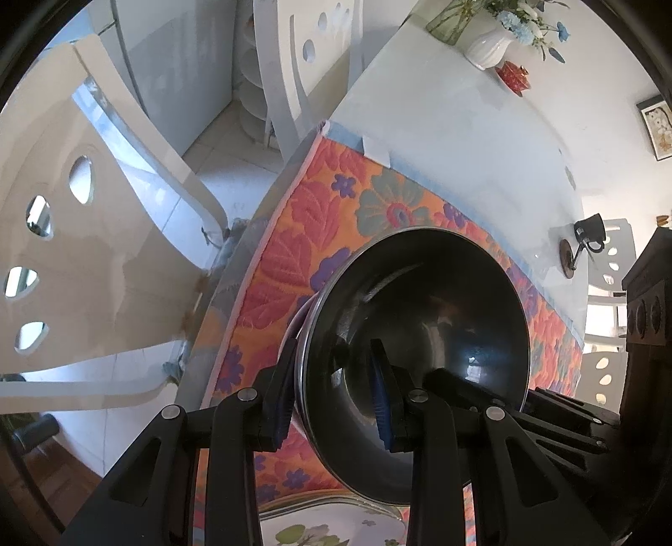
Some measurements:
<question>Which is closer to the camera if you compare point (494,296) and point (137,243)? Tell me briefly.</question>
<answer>point (494,296)</answer>
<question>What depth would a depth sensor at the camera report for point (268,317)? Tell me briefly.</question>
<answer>193 millimetres or so.</answer>
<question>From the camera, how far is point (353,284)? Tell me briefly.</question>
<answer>Around 119 millimetres.</answer>
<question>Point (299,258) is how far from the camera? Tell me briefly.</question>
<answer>Maybe 206 millimetres.</answer>
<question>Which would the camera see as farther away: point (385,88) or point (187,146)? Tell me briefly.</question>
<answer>Point (187,146).</answer>
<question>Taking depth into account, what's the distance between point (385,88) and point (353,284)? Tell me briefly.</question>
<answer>Looks like 330 millimetres.</answer>
